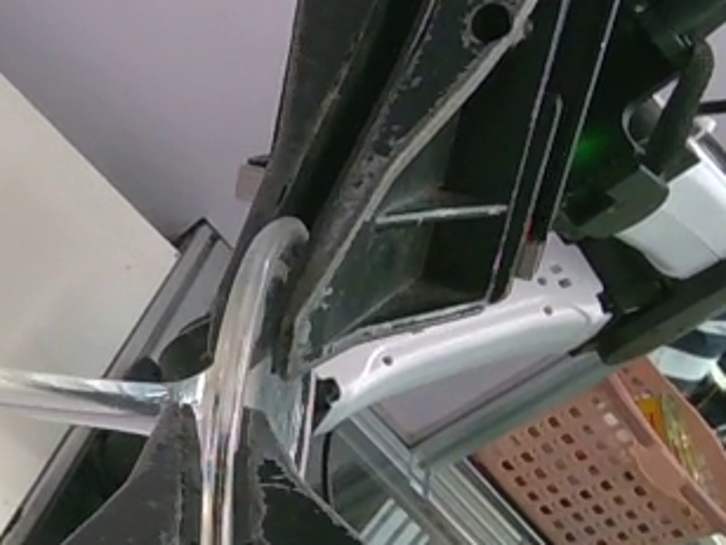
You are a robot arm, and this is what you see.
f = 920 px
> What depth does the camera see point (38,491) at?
0.481 m
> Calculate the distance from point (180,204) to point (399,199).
0.631 m
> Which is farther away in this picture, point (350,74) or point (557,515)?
point (557,515)
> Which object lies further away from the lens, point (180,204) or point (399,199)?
point (180,204)
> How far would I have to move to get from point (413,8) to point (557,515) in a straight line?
0.859 m
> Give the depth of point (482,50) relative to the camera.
0.184 m
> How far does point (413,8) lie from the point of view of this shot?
0.199 m
